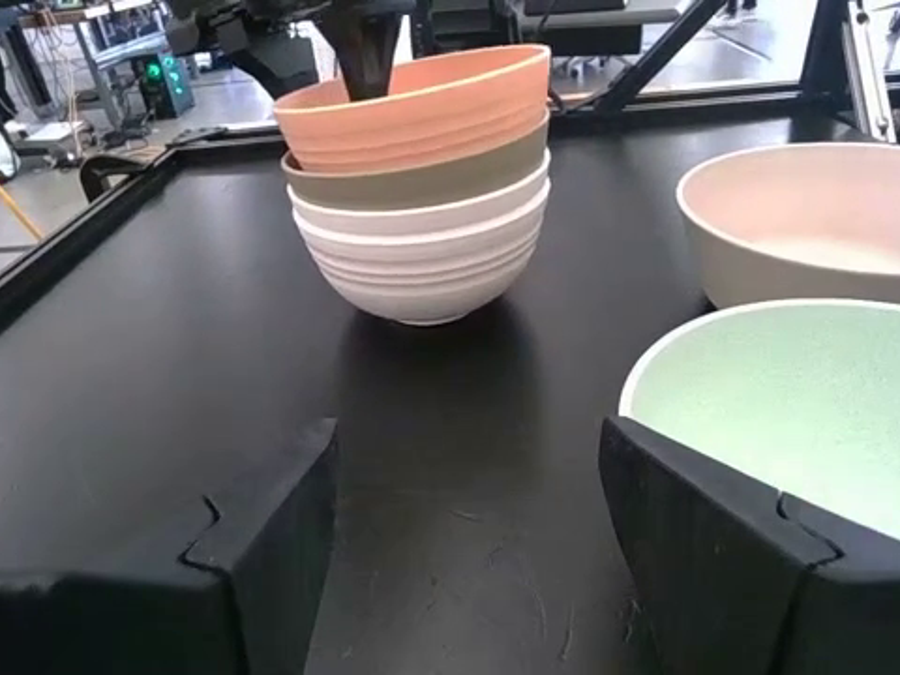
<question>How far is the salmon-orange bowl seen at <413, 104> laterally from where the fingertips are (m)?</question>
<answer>left: 0.012 m</answer>
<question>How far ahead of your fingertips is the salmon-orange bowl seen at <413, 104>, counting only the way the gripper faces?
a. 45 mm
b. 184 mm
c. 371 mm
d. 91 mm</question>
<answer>b</answer>
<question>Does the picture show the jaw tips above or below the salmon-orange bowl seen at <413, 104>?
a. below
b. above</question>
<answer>a</answer>
